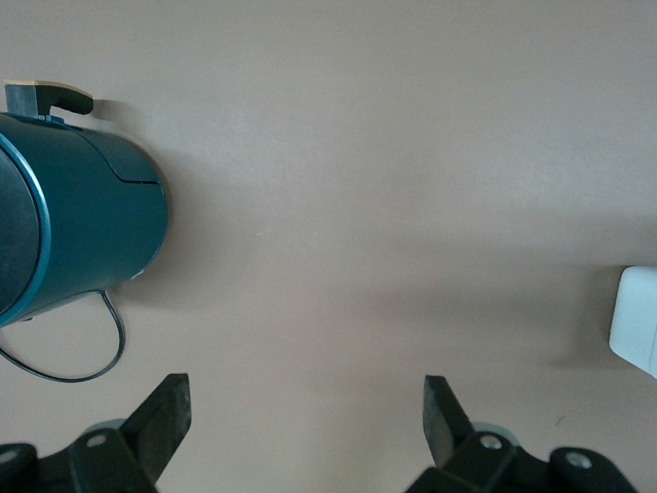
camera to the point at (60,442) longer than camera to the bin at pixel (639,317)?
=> Yes.
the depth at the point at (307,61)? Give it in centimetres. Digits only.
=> 57.0
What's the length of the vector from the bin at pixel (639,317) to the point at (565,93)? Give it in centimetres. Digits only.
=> 33.7
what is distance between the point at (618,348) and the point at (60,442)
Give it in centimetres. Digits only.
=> 89.9
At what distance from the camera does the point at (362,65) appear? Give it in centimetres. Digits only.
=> 57.0
